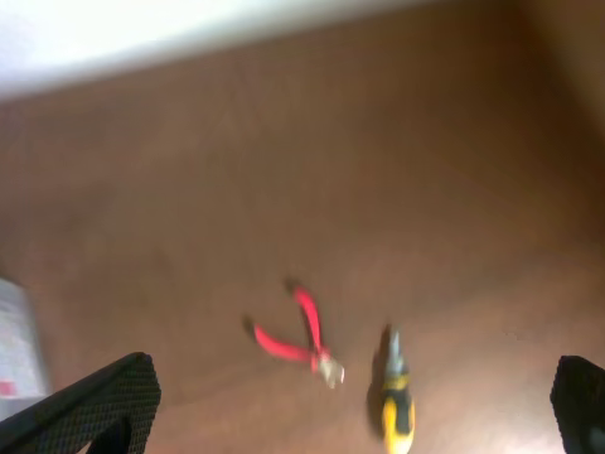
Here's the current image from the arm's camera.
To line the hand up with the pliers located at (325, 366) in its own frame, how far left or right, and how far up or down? Left: 1.2 inches; down: 9.2 inches.
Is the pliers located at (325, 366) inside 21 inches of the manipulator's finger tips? Yes.
